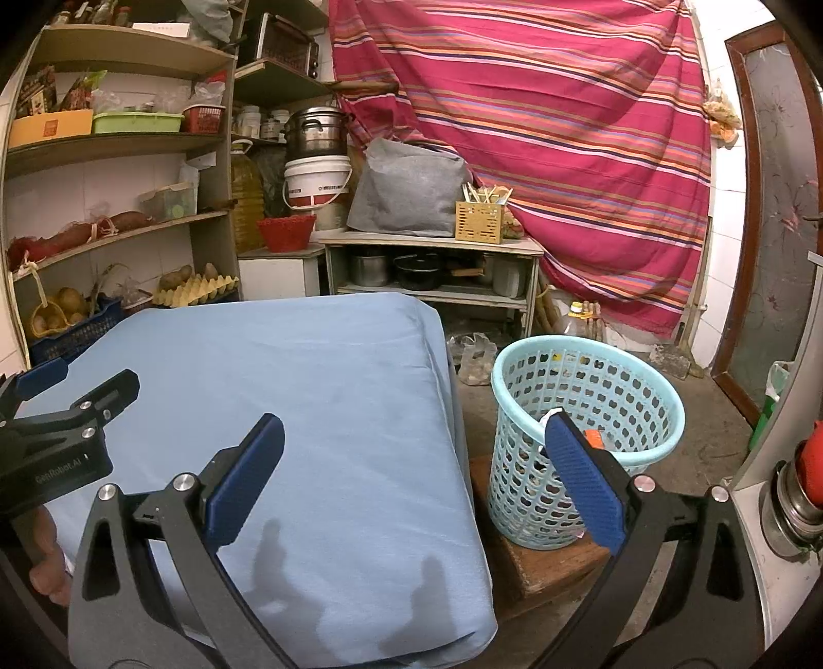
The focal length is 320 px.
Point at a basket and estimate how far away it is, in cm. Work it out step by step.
Pixel: (478, 222)
Endpoints: (455, 220), (502, 224)
Size in pixels = √((502 - 455)² + (224 - 220)²) = 47 px
Physical size ≈ 15.0 cm
Distance = focal length · physical size / size in pixels = 320 · 15.0 / 47 = 102.1 cm
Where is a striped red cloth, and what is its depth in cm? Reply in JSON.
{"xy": [567, 103], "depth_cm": 95.7}
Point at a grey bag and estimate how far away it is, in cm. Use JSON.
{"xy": [410, 189], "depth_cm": 102.9}
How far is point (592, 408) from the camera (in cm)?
42.1
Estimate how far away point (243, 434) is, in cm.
27.0
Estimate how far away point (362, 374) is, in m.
0.374
